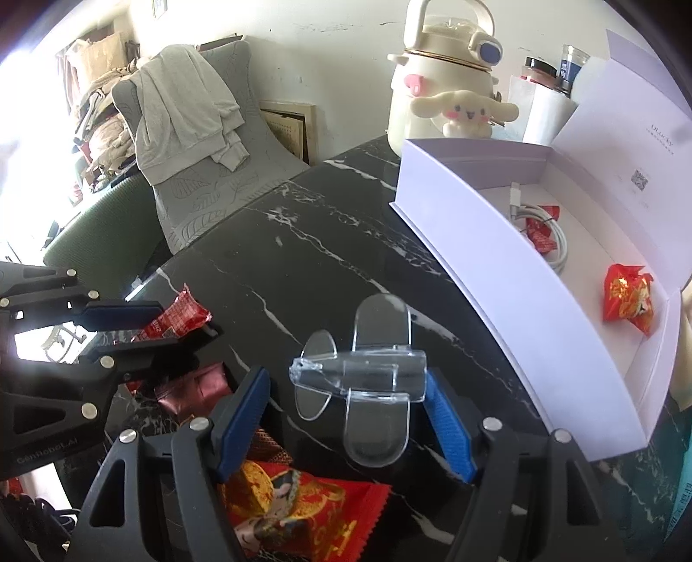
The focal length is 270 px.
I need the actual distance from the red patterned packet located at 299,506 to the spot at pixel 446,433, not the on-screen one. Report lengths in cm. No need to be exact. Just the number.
6
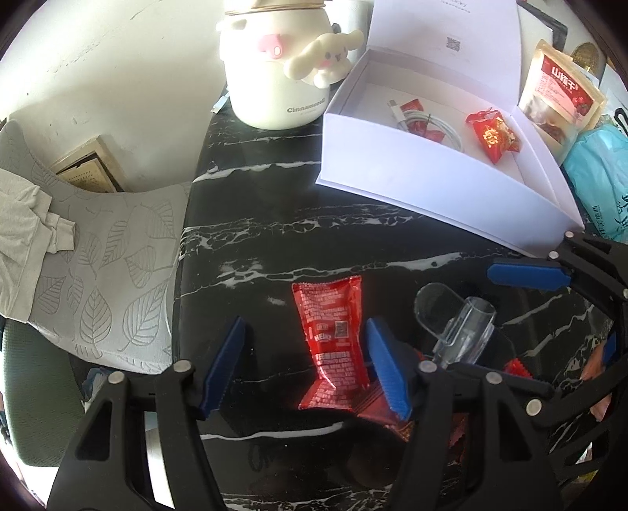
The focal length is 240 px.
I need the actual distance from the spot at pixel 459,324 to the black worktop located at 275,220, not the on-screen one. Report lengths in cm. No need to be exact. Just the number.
12
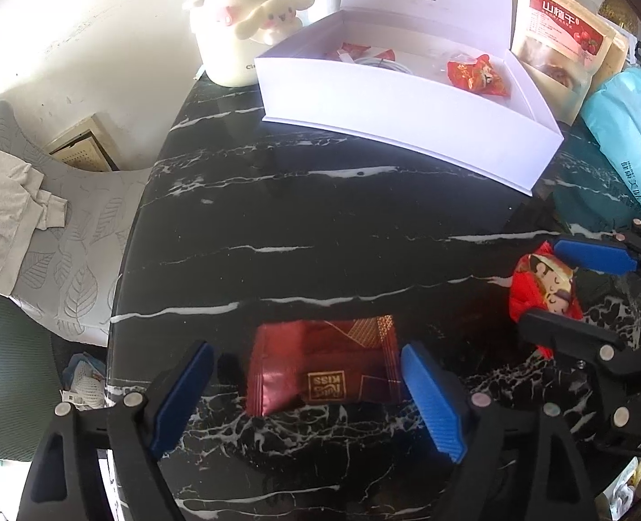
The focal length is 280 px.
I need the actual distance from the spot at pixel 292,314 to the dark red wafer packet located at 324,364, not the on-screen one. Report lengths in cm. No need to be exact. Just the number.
3
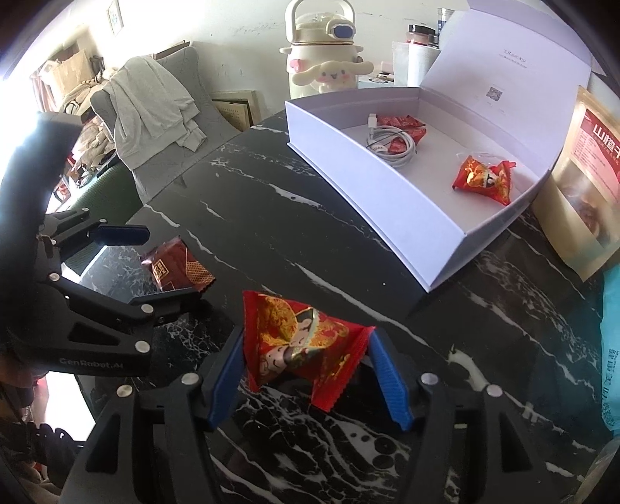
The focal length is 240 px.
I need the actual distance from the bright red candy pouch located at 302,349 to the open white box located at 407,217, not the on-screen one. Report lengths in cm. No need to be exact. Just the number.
10
